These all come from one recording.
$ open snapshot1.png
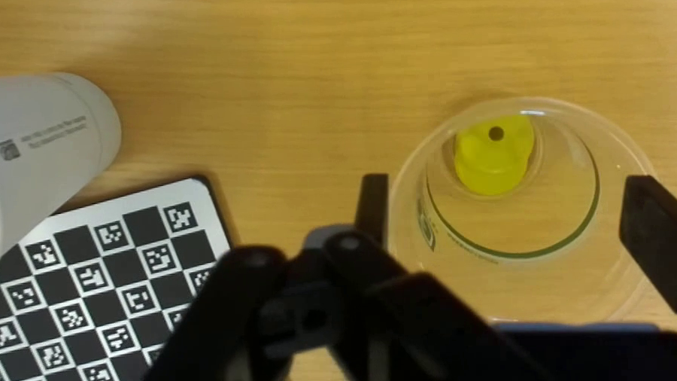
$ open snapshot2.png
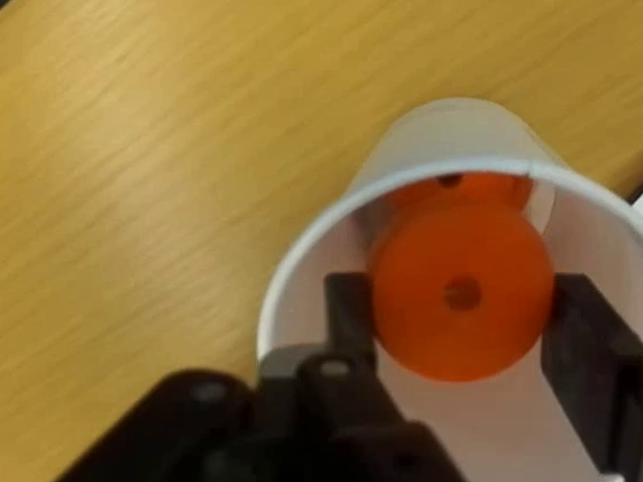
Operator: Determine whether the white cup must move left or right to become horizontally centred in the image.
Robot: left
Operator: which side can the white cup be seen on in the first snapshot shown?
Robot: left
